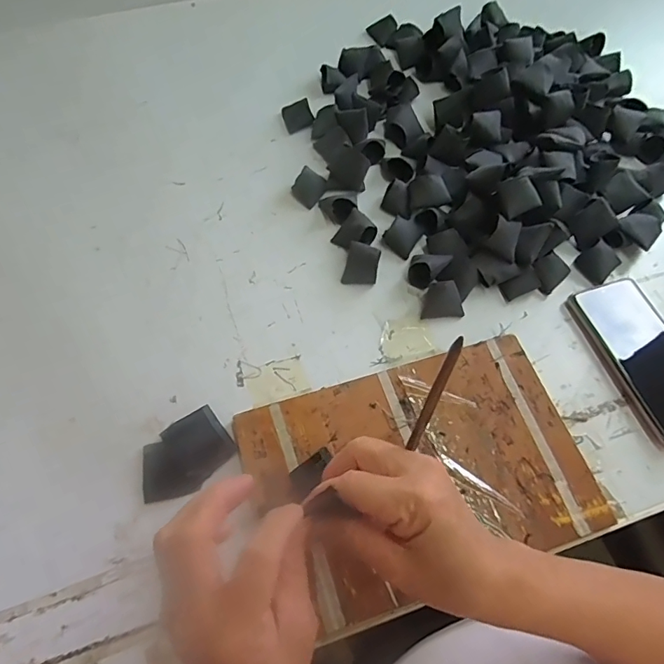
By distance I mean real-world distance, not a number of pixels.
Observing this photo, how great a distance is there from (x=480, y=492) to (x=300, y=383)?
18.0cm

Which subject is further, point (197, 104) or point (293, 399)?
point (197, 104)

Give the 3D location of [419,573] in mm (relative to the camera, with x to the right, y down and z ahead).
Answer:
(44, 122, 235)

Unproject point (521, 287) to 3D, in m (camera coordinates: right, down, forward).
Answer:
(0.192, -0.045, 0.473)

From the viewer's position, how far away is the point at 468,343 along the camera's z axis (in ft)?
1.475

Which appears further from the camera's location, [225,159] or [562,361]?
[225,159]

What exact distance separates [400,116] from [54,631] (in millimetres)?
600

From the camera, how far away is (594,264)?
19.11 inches

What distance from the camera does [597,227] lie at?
493 millimetres

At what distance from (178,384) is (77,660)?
21.4cm

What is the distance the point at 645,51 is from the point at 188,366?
2.700ft

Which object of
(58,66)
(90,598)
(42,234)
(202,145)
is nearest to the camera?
(90,598)

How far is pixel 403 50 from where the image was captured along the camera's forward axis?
65.1 centimetres

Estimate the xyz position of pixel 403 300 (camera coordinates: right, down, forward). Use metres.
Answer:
(0.073, -0.033, 0.476)

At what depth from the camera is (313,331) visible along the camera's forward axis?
45.8 centimetres

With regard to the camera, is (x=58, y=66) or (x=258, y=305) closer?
(x=258, y=305)

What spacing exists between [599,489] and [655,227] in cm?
28.1

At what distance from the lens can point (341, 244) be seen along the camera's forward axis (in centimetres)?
50.2

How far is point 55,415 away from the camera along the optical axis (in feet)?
1.375

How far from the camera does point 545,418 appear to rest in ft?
1.337

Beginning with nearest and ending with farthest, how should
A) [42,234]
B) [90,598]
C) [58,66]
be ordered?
[90,598], [42,234], [58,66]

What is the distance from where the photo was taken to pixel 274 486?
0.375 m

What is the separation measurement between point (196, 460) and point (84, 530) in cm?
10.2
